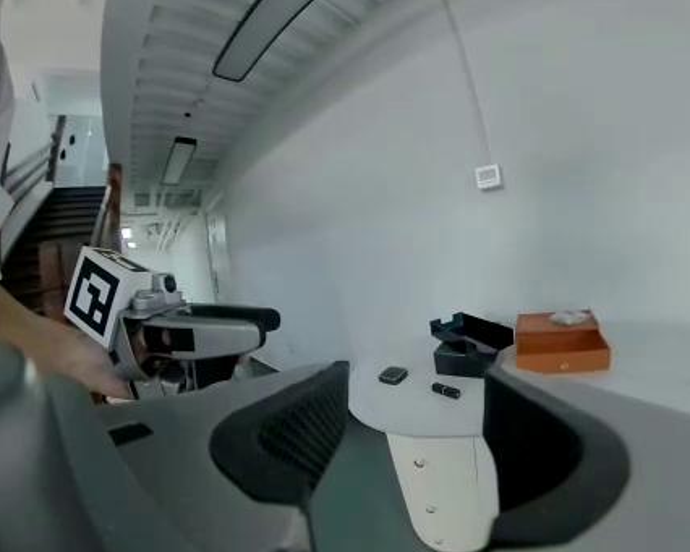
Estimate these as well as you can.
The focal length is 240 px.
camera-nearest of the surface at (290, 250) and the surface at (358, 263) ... the surface at (358, 263)
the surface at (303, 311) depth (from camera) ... 1.92 m
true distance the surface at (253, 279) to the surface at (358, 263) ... 1.62 m
